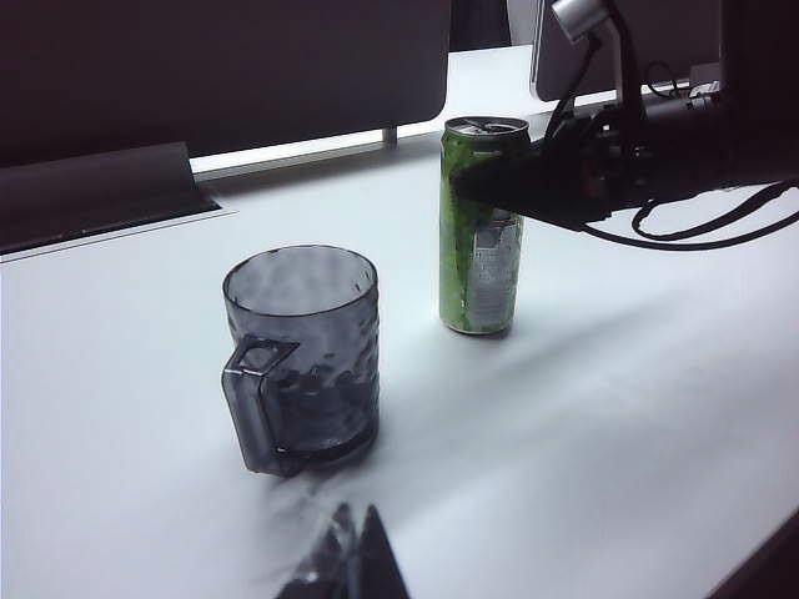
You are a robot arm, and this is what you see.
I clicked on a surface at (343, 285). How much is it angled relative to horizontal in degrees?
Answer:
88
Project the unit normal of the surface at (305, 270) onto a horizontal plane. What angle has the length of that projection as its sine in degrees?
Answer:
88
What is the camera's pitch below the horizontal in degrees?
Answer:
30
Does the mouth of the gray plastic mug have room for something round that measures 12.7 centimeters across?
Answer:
No.
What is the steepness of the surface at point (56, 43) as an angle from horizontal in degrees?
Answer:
86
